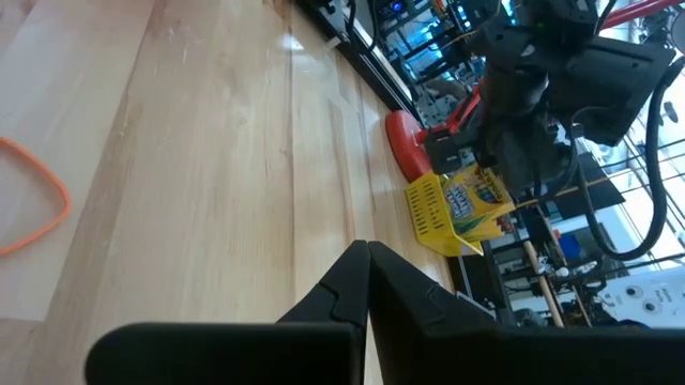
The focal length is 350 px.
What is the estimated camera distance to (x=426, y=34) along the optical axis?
13.771ft

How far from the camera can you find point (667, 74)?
0.852 ft

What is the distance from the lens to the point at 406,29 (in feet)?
14.656

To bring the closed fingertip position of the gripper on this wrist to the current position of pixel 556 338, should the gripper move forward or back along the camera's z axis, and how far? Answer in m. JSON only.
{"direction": "back", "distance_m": 0.075}

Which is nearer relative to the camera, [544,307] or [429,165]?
[429,165]

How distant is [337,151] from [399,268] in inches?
12.18

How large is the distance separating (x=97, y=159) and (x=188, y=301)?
3.20 inches

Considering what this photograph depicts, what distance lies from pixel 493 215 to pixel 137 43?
429mm

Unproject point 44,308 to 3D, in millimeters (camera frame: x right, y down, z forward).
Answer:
(-110, 42, 127)

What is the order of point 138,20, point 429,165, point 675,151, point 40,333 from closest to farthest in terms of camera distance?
point 40,333 < point 138,20 < point 429,165 < point 675,151

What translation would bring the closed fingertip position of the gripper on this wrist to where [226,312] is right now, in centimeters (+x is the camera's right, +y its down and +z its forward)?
(-7.4, 4.7, 8.3)

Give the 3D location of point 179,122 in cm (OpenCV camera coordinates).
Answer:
(-9.9, -4.5, 21.3)

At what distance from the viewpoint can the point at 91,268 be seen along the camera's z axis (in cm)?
14.5

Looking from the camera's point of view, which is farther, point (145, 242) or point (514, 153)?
point (514, 153)

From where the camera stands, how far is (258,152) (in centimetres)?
26.7

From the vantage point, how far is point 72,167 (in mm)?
153

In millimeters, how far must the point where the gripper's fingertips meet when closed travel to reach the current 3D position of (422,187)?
408

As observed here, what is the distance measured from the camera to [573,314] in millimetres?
2649

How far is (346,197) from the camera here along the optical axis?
1.190ft

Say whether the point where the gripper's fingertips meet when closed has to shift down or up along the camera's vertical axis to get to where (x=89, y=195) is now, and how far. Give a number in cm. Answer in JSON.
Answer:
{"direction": "up", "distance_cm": 1.9}

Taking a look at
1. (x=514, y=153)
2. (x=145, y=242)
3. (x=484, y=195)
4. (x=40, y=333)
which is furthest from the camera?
(x=484, y=195)

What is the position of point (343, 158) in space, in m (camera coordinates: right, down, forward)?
(0.003, -0.041, 0.392)

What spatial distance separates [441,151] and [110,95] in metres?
0.327

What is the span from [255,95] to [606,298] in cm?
411.0

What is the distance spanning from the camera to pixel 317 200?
0.313 metres

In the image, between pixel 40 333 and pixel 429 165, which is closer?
pixel 40 333

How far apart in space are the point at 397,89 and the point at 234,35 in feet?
1.364
